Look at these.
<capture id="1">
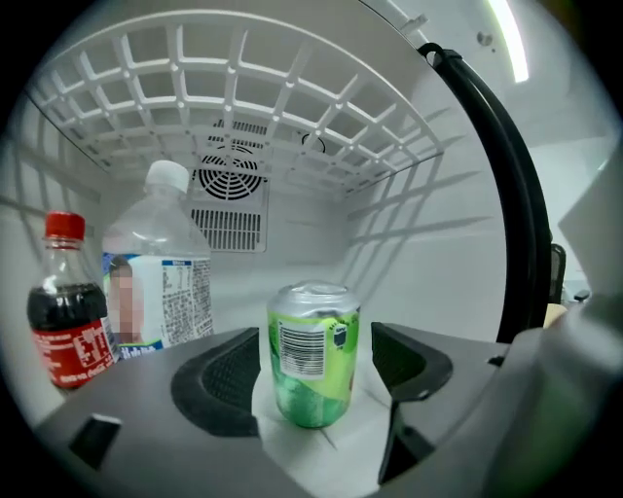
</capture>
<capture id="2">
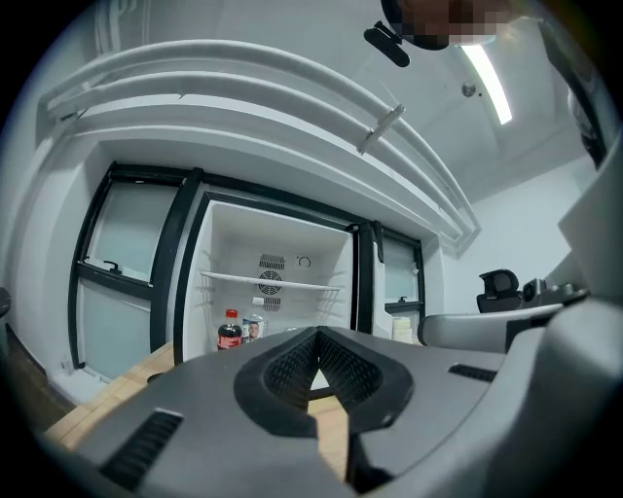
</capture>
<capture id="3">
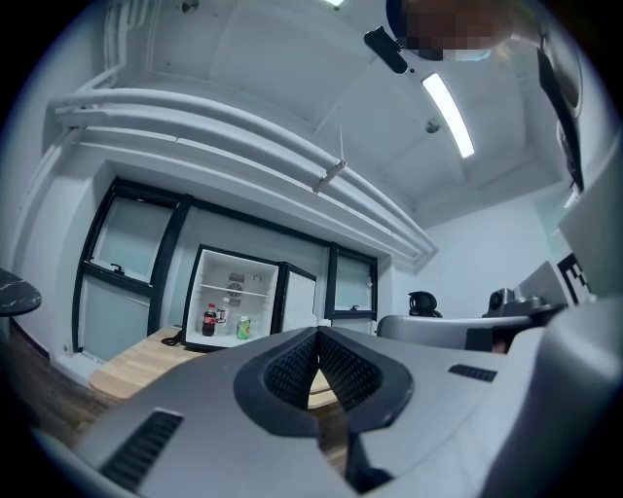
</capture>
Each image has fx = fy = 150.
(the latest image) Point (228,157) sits 38 inches from the camera.
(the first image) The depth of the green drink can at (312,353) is 3 inches.
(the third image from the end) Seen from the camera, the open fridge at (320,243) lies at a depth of 9 inches.
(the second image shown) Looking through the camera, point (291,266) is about 21 inches away.
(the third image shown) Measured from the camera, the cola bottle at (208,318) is 22 inches away.
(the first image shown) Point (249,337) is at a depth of 4 inches.
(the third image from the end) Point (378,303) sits 7 inches from the camera.
